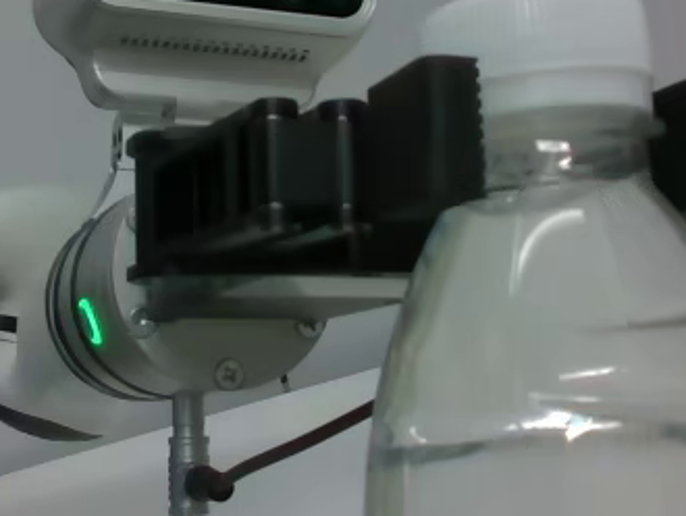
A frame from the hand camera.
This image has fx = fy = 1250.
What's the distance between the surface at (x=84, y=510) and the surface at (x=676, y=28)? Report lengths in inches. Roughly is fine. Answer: Approx. 18 inches.
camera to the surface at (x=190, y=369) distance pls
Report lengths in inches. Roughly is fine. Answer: Approx. 13 inches.
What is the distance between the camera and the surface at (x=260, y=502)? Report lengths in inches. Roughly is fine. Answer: Approx. 27 inches.
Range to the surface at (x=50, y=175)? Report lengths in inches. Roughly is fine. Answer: Approx. 29 inches.
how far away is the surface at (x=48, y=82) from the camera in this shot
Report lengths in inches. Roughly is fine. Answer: Approx. 29 inches.
